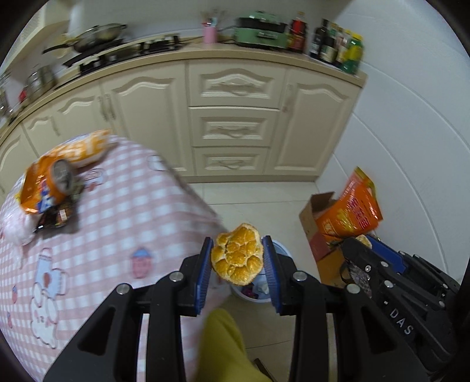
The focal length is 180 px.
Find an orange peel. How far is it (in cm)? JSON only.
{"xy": [237, 255], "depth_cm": 10.7}
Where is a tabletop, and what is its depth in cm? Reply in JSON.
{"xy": [97, 235], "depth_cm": 15.7}
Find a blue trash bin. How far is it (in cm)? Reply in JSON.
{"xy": [261, 281], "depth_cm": 77.3}
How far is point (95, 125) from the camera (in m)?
0.657
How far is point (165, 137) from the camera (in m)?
0.808
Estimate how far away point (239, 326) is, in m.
0.665
